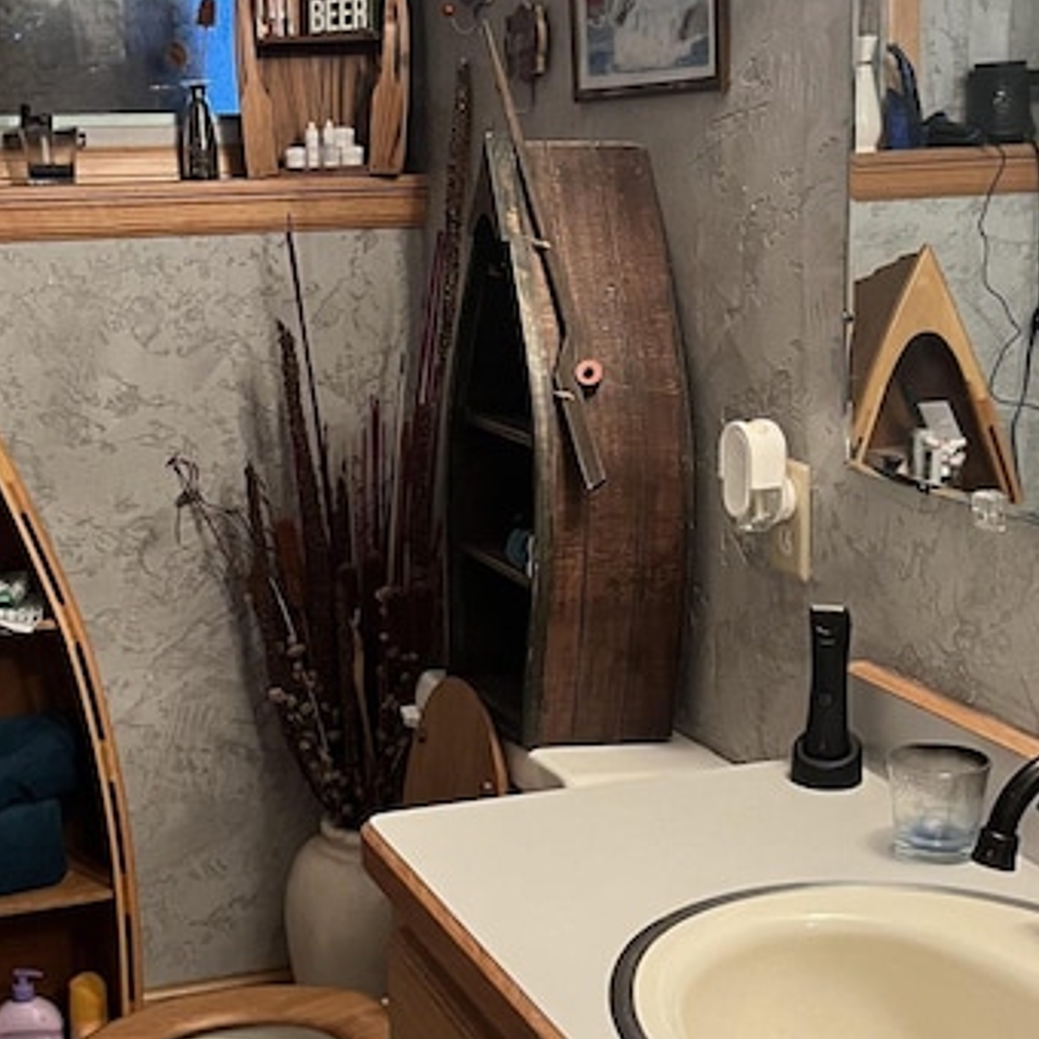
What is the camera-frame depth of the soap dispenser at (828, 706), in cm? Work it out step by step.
Edges: (826, 604), (825, 792)
Physical size parallel to the image plane ~ 16.9 cm
Size in the image = sqrt((826 - 825)**2 + (792 - 604)**2) = 188 px
Focal length ~ 1930 px
Depth = focal length * physical size / size in the image = 1930 * 16.9 / 188 = 173.5 cm
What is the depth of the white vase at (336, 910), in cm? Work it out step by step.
Edges: (339, 828), (332, 989)
Physical size parallel to the image plane ~ 23.4 cm
Size in the image = sqrt((339 - 332)**2 + (989 - 828)**2) = 161 px
Depth = focal length * physical size / size in the image = 1930 * 23.4 / 161 = 280.5 cm
